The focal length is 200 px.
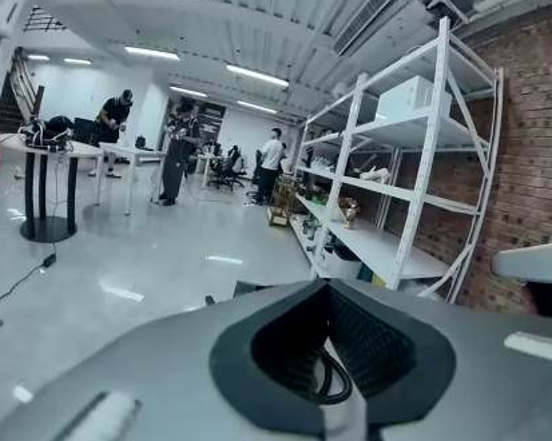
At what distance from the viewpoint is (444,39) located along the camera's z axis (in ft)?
1.647

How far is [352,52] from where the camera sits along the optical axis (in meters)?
1.876

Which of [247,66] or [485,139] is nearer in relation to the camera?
[485,139]

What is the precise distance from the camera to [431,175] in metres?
1.288

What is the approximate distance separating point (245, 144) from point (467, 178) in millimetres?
5109

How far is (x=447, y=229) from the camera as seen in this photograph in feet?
3.710

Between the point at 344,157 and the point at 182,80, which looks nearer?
the point at 344,157

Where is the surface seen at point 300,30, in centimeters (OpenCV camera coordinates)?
(17.4, -247.1, 193.7)

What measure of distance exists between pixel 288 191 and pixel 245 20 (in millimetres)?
2605

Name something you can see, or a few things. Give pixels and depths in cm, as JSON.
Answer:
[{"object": "shelf rack", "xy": [408, 193], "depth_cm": 78.4}]

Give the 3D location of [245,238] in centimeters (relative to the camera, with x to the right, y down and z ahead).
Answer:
(-38.2, 22.5, 258.7)

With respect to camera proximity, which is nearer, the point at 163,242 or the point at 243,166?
the point at 163,242

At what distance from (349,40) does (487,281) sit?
8.695 feet

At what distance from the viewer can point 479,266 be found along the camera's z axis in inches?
33.82

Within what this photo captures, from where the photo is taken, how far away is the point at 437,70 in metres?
0.573

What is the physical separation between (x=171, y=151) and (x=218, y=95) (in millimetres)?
3150

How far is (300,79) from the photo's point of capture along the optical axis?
3778 mm

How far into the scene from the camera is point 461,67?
0.625m
